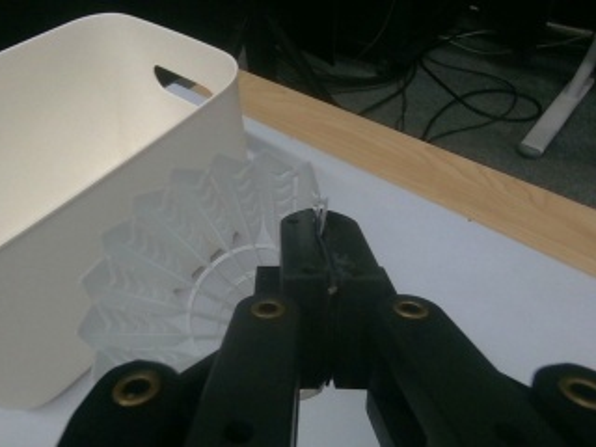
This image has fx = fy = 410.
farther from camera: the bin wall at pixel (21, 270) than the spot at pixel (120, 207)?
Nope.
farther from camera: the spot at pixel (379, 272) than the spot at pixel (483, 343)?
Nope.
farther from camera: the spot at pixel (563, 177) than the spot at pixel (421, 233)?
Yep.
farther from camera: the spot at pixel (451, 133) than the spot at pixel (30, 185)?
Yep.
